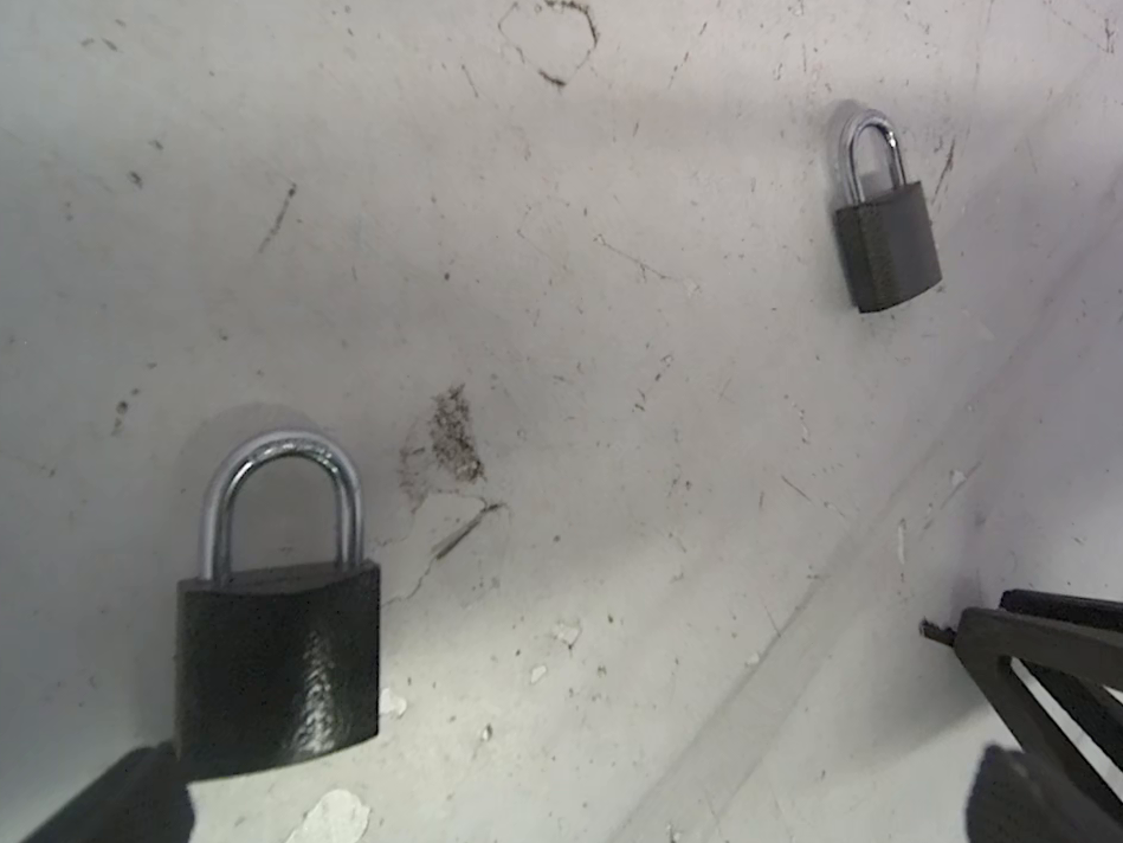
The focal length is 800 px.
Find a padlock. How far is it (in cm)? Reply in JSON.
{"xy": [279, 629], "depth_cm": 12.9}
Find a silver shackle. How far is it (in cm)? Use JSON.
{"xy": [295, 441], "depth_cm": 13.8}
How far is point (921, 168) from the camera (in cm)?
24.9
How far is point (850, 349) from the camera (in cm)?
22.7
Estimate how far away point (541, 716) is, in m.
0.17
